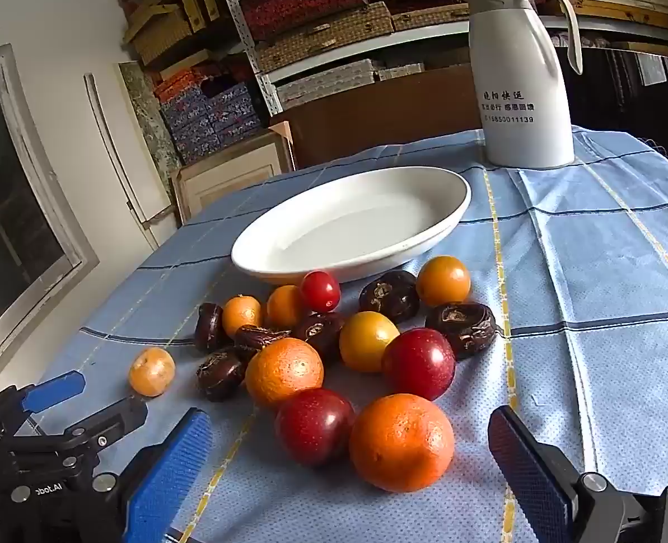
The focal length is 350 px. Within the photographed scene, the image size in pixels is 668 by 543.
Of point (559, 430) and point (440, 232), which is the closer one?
point (559, 430)

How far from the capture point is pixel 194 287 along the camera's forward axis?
1.383 feet

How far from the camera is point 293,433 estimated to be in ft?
0.477

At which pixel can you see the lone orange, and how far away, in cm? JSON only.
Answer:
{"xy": [152, 371], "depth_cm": 24.3}

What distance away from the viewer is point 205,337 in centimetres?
26.6

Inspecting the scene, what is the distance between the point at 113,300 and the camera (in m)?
0.500

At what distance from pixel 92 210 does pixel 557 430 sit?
1.598 m

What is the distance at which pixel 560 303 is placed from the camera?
0.196 m

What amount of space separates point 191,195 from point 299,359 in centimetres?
153.8

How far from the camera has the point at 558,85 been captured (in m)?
0.345

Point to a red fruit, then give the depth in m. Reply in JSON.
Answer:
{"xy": [314, 426], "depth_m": 0.144}

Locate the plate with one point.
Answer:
(260, 262)

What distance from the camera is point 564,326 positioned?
179 mm

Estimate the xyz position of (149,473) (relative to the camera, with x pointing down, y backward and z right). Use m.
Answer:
(0.050, -0.068, -0.049)

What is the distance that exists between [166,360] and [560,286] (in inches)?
12.32

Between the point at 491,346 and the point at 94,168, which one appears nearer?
the point at 491,346

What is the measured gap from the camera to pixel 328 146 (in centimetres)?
131.3

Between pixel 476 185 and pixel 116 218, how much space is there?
1460 mm

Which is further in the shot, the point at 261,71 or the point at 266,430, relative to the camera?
the point at 261,71

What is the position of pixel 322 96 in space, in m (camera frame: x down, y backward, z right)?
(-0.709, -1.261, -0.052)
